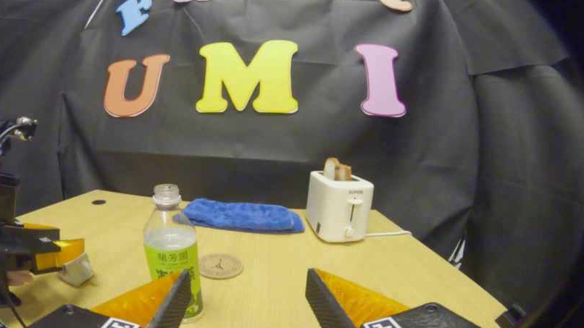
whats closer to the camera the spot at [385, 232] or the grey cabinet No grey cabinet in view, so I can't say.
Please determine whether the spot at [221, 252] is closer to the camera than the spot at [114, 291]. No
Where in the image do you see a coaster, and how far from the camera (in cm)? [221, 266], 35.6 centimeters
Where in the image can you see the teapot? I can't answer that: there isn't a teapot in the photo.
